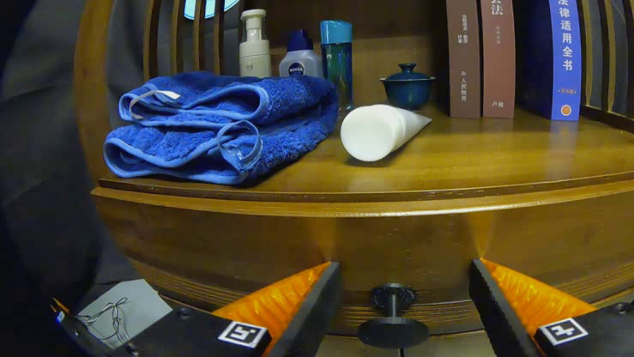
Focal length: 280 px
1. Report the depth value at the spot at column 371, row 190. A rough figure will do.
The spot at column 371, row 190 sits about 137 mm away.
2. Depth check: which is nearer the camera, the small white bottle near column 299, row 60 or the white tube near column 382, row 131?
The white tube is closest.
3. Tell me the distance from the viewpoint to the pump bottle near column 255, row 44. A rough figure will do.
Roughly 333 mm.
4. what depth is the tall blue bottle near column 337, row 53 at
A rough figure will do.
Looks like 308 mm.
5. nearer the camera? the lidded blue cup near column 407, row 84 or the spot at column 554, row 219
The spot at column 554, row 219 is nearer the lens.
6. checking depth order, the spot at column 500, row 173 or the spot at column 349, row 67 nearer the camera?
The spot at column 500, row 173 sits closer.
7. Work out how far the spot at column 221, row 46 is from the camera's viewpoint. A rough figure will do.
375 mm or so.
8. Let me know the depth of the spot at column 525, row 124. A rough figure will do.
Close to 218 mm.
